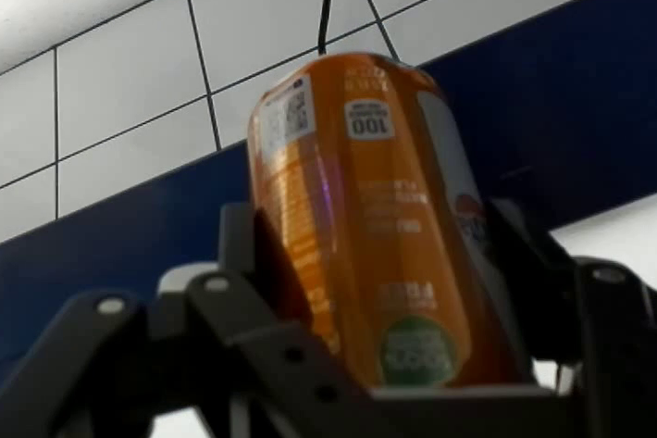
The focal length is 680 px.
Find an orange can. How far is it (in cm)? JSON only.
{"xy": [365, 194], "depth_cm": 13.3}
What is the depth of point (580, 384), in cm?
9.3
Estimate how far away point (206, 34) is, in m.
0.807
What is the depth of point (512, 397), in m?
0.098
